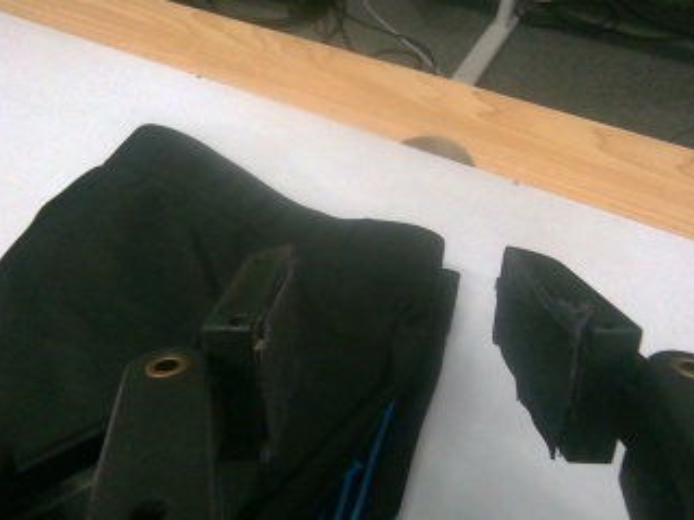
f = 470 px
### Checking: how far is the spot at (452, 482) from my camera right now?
roughly 0.156 m

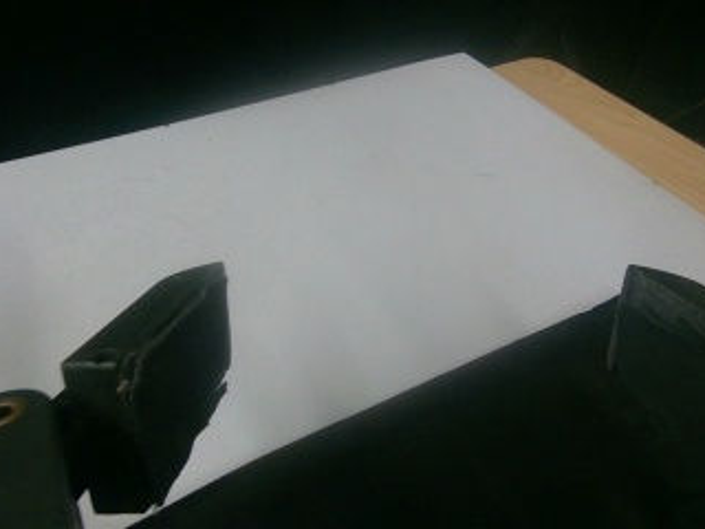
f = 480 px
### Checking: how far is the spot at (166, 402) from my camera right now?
roughly 0.071 m

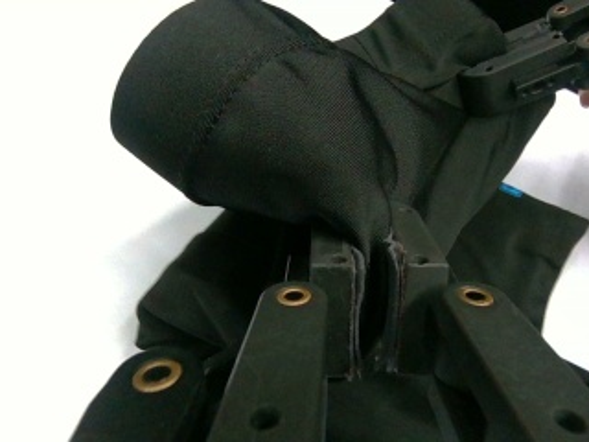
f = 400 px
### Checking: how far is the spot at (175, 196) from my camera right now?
roughly 0.206 m

